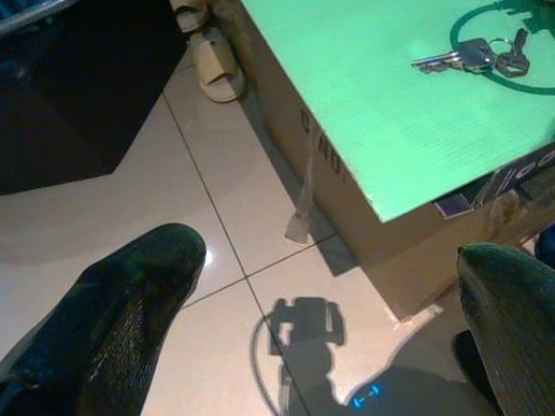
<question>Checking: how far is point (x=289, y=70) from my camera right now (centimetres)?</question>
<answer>30.0 centimetres</answer>
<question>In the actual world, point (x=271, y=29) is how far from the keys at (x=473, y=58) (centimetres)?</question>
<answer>14.1 centimetres</answer>
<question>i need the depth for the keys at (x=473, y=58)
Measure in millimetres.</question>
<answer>286 millimetres</answer>
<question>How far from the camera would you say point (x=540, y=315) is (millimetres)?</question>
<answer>69 millimetres</answer>
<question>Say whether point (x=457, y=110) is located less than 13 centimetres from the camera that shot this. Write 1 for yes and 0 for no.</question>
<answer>0</answer>
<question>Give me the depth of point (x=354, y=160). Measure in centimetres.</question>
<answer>26.8 centimetres</answer>
